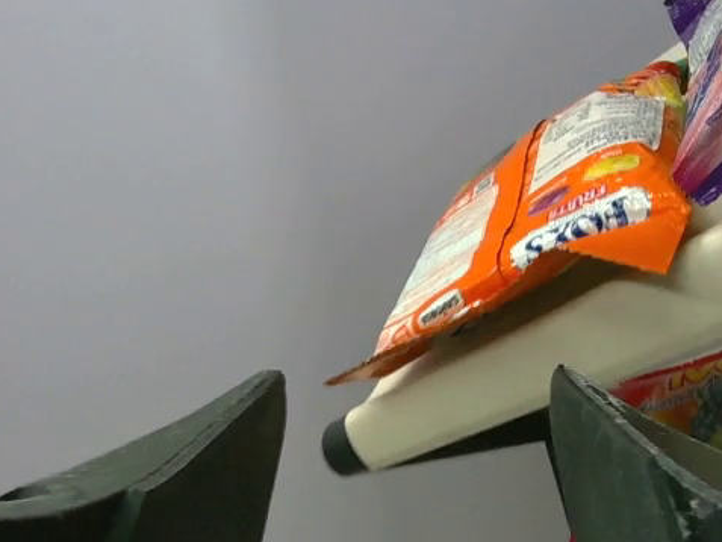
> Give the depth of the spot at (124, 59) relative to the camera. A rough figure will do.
18 inches.
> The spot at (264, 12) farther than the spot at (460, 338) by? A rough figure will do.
About 11 inches further away.
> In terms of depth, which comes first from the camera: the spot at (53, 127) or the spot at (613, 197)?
The spot at (613, 197) is in front.
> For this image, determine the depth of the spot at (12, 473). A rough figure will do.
Close to 18 inches.
